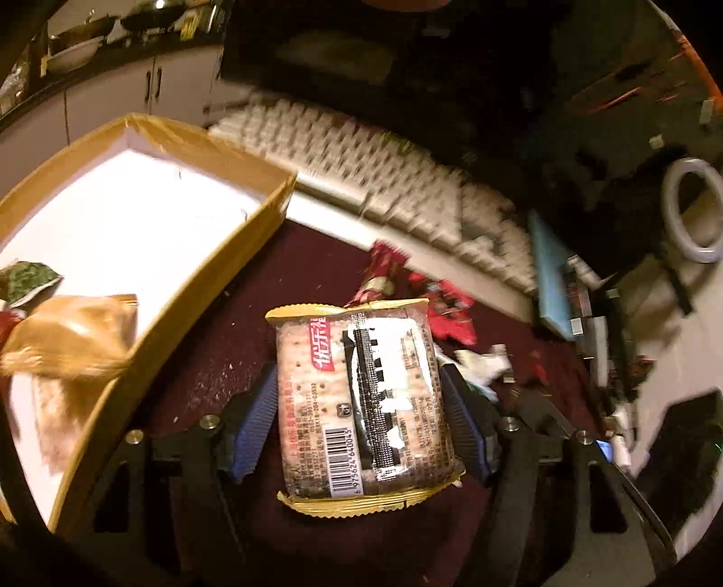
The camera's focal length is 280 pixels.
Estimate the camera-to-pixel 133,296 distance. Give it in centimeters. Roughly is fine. 12 cm
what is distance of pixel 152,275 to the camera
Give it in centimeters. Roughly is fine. 15 cm
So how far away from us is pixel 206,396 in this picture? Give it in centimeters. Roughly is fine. 13 cm
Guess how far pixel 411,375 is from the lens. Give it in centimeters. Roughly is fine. 11 cm
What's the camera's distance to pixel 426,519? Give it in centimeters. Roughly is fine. 12 cm
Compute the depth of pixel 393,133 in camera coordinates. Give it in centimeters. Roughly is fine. 30 cm
